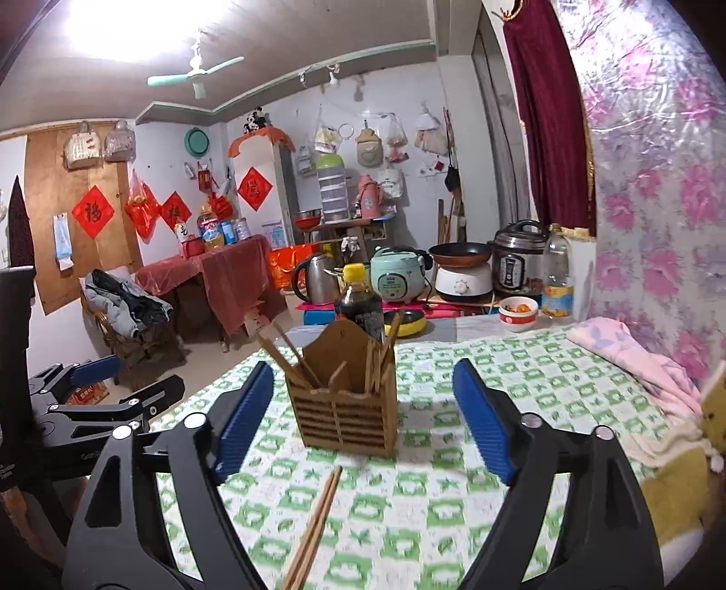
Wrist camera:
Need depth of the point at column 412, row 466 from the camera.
roughly 0.33 metres
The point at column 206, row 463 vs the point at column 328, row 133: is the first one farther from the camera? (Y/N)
N
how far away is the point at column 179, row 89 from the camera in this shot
roughly 1.51 metres
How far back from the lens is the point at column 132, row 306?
roughly 1.40 metres
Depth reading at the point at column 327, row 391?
roughly 0.35 metres
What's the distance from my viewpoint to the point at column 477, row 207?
roughly 2.14 metres
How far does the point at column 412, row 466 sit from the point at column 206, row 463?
roughly 0.35 metres
